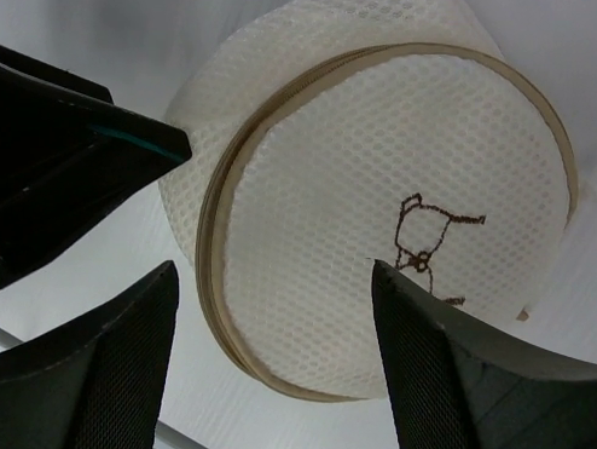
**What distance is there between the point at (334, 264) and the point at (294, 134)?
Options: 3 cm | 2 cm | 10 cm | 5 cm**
5 cm

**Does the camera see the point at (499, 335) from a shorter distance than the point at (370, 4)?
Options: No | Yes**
Yes

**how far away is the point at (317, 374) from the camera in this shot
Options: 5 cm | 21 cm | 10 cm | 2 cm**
21 cm

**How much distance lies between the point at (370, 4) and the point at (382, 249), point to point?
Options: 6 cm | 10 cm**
10 cm

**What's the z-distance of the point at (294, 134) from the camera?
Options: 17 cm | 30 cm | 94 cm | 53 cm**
17 cm

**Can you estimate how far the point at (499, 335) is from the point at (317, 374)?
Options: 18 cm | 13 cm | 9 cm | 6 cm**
13 cm

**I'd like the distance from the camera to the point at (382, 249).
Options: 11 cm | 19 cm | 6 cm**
19 cm

